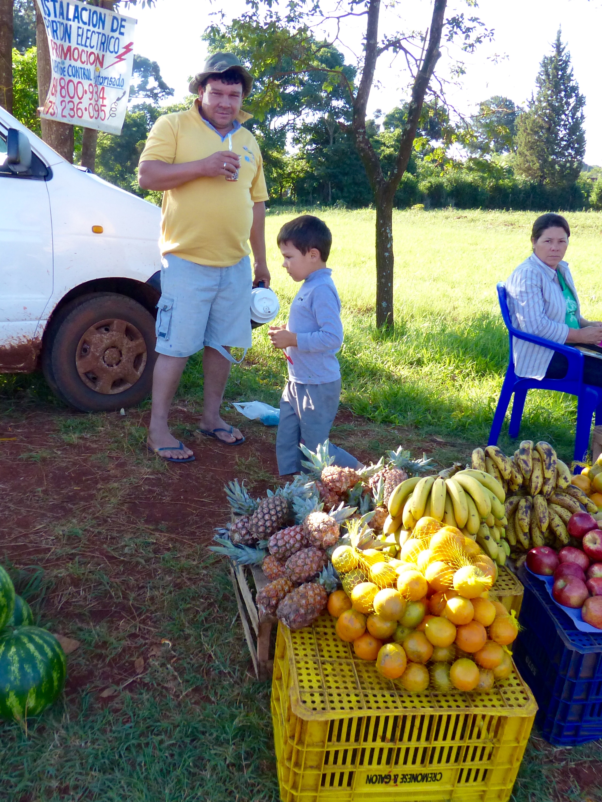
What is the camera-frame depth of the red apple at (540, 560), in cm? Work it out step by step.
Edges: (526, 561), (559, 562)
Real span across the line of sight ~ 12.8 cm
Apparent span = sqrt((559 - 526)**2 + (562 - 561)**2) = 33 px
Focal length ~ 660 px
Depth = focal length * real span / apparent span = 660 * 12.8 / 33 = 256.0 cm
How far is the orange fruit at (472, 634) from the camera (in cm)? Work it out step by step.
Edges: (472, 620), (472, 653)
Real span across the line of sight ~ 9.8 cm
Apparent span = 653 - 620 = 33 px
Depth = focal length * real span / apparent span = 660 * 9.8 / 33 = 196.0 cm
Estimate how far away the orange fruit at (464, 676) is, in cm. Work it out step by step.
Edges: (464, 657), (464, 691)
Real span across the line of sight ~ 9.7 cm
Apparent span = 691 - 657 = 34 px
Depth = focal length * real span / apparent span = 660 * 9.7 / 34 = 188.3 cm
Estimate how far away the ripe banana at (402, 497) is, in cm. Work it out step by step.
Edges: (415, 476), (391, 516)
Real span across the line of sight ~ 17.4 cm
Apparent span = sqrt((415 - 391)**2 + (516 - 476)**2) = 47 px
Depth = focal length * real span / apparent span = 660 * 17.4 / 47 = 244.3 cm
